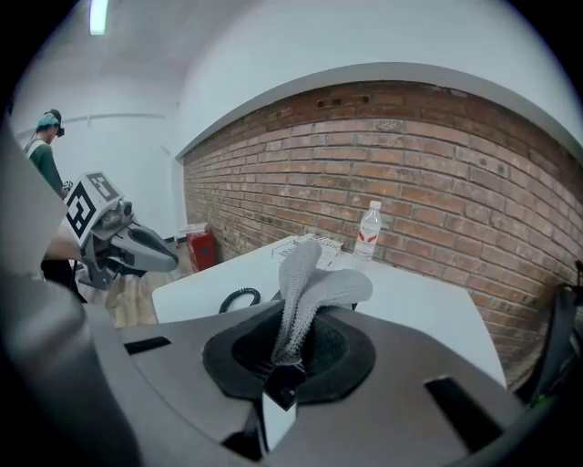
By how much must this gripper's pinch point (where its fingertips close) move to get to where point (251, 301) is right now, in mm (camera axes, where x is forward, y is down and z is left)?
(172, 98, 84)

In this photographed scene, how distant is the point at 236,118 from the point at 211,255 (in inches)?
47.26

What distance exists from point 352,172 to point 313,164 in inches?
6.99

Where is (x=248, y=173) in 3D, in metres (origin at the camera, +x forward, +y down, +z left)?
(0.834, -0.386, 0.295)

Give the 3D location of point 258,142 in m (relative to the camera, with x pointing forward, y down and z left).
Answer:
(0.730, -0.543, 0.212)

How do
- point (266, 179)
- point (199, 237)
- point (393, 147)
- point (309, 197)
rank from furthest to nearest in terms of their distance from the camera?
point (199, 237) > point (266, 179) > point (309, 197) > point (393, 147)

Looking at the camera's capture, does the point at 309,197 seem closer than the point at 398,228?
No

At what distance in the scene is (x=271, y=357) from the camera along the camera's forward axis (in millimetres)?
71

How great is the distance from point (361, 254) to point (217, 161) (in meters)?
1.303

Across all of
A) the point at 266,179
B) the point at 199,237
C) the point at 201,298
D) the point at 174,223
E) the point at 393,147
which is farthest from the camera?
the point at 174,223

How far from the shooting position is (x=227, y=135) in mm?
903

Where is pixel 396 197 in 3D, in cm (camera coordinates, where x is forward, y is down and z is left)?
(40.8, -12.4, -36.2)

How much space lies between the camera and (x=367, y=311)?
10.57 inches

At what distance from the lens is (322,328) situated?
0.219 ft

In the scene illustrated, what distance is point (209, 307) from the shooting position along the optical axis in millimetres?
245

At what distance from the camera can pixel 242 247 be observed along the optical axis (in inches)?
40.94

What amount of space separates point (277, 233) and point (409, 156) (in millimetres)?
699

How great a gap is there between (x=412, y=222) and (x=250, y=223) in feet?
2.905

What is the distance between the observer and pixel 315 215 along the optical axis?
0.615 metres

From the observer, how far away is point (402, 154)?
362 millimetres

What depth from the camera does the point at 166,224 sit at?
1875mm

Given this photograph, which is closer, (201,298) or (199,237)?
(201,298)

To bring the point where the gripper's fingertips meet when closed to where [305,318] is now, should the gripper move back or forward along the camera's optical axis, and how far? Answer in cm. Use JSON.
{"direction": "back", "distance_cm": 3.3}

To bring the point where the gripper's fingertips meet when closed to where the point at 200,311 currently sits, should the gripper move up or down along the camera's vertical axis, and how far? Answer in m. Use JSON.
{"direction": "down", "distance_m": 0.110}

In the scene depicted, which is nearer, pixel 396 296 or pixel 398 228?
pixel 396 296

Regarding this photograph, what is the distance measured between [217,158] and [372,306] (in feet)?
4.698

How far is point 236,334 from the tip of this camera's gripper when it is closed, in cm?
5.9
